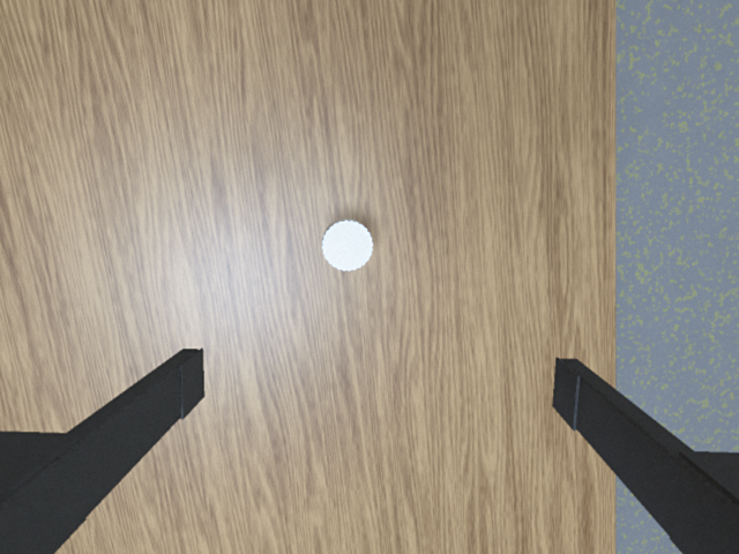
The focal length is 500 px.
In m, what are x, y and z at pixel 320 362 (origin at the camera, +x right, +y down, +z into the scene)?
(-0.037, 0.065, 0.377)

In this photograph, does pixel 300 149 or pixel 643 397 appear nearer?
pixel 300 149

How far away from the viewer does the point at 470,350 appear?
387 millimetres

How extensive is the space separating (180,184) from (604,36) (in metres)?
0.312

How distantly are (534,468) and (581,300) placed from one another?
144 mm

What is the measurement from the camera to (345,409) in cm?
38.7

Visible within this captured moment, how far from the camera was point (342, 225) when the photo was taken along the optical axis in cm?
33.5

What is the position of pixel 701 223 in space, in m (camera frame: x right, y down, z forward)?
(0.688, -0.111, 1.039)

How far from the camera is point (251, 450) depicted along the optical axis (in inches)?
15.19

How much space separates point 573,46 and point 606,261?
0.517ft

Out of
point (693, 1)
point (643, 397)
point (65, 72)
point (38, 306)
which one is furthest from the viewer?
point (643, 397)

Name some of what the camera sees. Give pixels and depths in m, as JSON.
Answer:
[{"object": "cap", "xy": [346, 244], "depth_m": 0.338}]

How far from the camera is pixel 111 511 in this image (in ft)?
1.262

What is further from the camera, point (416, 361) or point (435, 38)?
point (416, 361)

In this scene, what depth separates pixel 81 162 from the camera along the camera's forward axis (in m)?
0.335

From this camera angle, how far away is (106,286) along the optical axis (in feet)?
1.155

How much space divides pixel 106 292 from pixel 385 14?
10.65 inches

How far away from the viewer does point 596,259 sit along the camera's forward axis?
1.254ft
